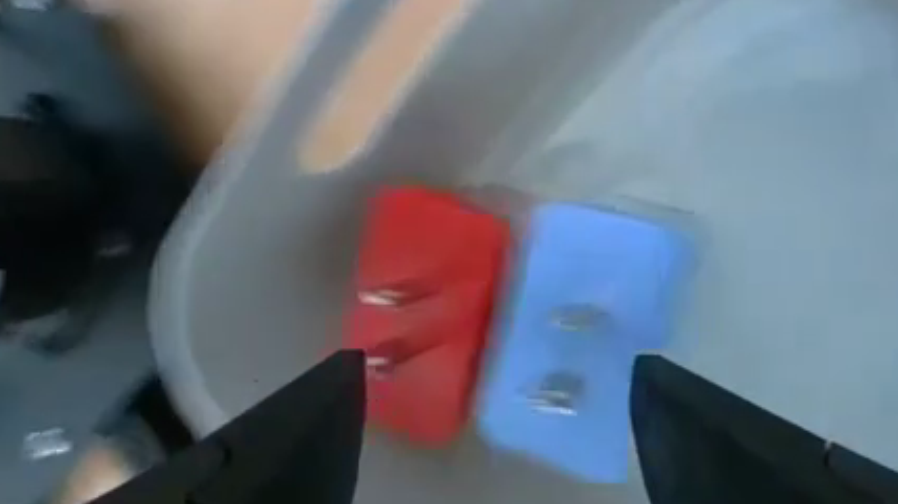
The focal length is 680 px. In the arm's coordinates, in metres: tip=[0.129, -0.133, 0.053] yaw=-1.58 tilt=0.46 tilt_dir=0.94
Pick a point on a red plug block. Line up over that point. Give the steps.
Red plug block: at (433, 242)
Going straight down, the gripper lands at: (575, 315)
Error right in the image ≈ -0.020 m
Error up in the image ≈ 0.021 m
Image right, in the arm's axes = (cos(yaw), sin(yaw)) = (cos(-1.58), sin(-1.58)) = (-0.009, -1.000)
Image up, in the arm's axes = (-sin(yaw), cos(yaw)) = (1.000, -0.009)
Move = error right * image right + error up * image up = -0.020 * (-0.009, -1.000) + 0.021 * (1.000, -0.009) = (0.021, 0.020) m
Goal = tip + move = (0.129, -0.133) + (0.021, 0.020) = (0.150, -0.113) m
Distance to move = sqrt(0.021^2 + 0.020^2) = 0.029 m
Already lined up (within 0.02 m)? 0.029 >= 0.02, so no
